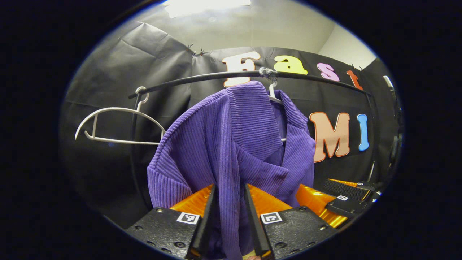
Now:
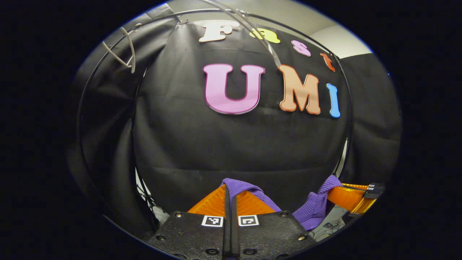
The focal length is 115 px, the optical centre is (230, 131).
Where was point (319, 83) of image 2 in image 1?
[350, 119]
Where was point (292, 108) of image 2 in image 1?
[321, 158]
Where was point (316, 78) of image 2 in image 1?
[347, 114]
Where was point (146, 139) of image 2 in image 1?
hidden
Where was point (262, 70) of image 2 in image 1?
hidden
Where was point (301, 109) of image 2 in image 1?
[331, 156]
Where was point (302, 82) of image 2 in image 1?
[333, 126]
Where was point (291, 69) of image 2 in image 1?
[322, 115]
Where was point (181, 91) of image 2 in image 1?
hidden
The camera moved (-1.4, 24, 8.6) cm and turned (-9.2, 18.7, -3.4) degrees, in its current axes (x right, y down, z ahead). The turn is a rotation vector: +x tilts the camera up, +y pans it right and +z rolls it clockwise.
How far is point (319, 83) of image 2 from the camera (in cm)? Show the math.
Match in image 1: (350, 119)
Lens distortion: too large to triangulate
Depth ~ 53.9 cm
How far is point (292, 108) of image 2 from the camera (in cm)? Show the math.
Match in image 1: (321, 158)
Lens distortion: too large to triangulate
Depth ~ 52.7 cm
